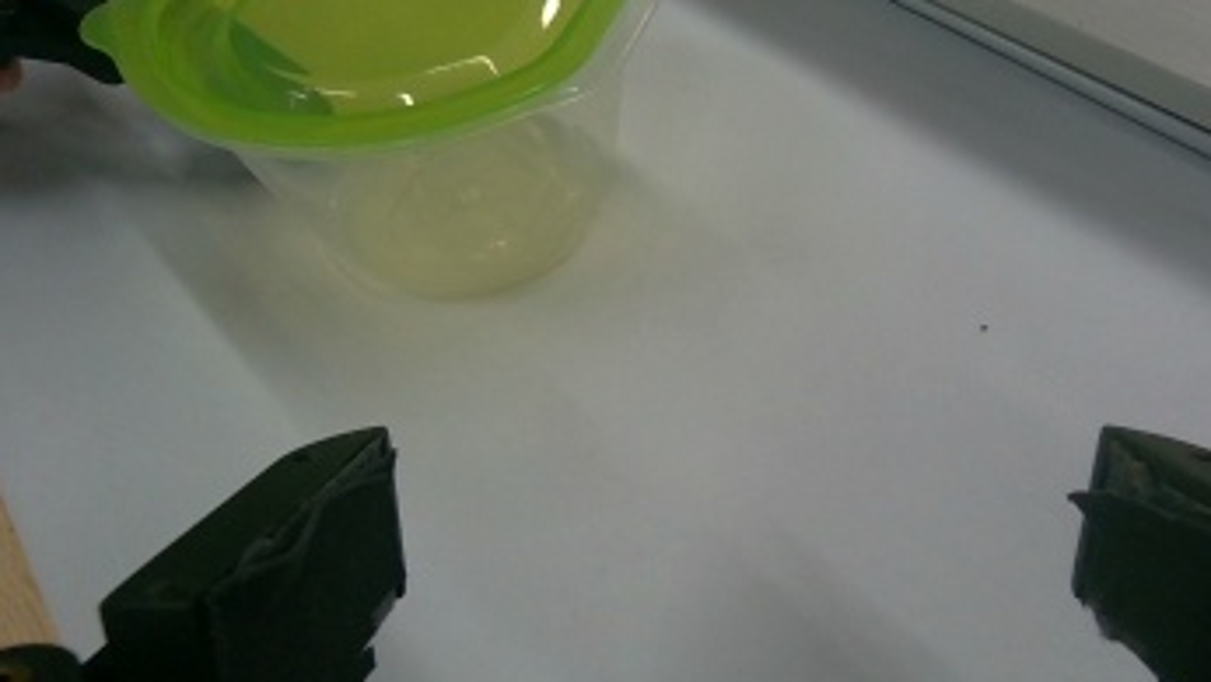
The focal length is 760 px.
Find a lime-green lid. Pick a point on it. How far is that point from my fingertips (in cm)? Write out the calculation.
Where the fingertips would meet: pixel (730, 459), depth ≈ 11.2 cm
Lime-green lid: pixel (271, 71), depth ≈ 15.0 cm
Ahead = object depth - fingertip depth = 15.0 - 11.2 = 3.8 cm
Right of the fingertips ≈ -8.8 cm
Down from the fingertips ≈ -7.5 cm
Distance = sqrt(ahead^2 + right^2 + down^2) = sqrt(3.8^2 + (-8.8)^2 + (-7.5)^2) = 12.2 cm
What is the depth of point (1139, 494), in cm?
7.9
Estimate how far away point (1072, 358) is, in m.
0.166
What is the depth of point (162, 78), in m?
0.137
